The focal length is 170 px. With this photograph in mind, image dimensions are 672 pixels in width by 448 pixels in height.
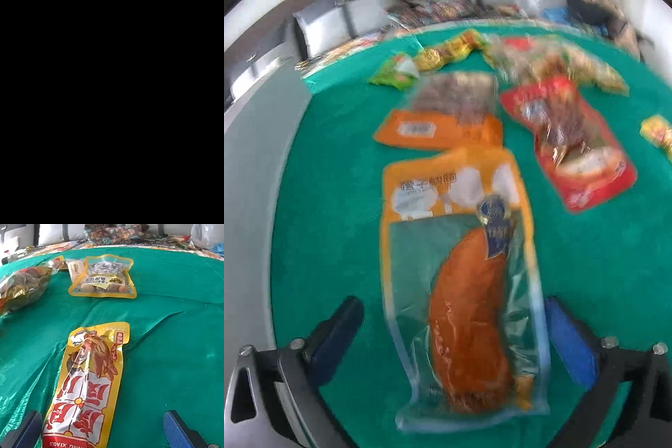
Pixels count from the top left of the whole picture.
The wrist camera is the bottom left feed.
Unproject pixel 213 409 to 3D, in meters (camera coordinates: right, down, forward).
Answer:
(0.084, 0.055, 0.112)

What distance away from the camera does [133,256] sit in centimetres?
42.6

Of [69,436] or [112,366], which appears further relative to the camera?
[112,366]

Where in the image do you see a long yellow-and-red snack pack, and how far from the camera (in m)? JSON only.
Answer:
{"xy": [86, 405], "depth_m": 0.100}

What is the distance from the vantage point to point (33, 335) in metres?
0.195

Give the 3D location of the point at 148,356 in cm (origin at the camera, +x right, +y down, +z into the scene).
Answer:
(3.4, 1.8, 15.9)

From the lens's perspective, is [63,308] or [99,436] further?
[63,308]

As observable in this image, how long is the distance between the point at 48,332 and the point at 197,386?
0.556 feet

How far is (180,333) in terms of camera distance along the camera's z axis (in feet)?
0.596

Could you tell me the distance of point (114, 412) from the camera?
0.118 meters

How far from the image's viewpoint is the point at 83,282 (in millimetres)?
250

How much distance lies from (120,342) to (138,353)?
0.072 ft

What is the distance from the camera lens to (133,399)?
126mm

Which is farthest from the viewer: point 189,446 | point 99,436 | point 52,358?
point 52,358

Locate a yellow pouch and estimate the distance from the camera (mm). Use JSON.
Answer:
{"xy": [102, 276], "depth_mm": 254}

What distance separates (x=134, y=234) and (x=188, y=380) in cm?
95.1

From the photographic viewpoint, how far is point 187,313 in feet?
0.694

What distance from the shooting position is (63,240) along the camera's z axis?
3.779ft

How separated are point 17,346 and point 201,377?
199 mm
